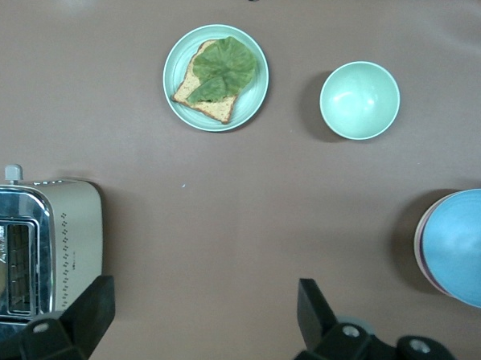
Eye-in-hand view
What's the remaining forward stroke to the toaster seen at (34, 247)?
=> Still 0.298 m.
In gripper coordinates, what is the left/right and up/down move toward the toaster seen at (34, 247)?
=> Shift 0.281 m to the left and 0.069 m down.
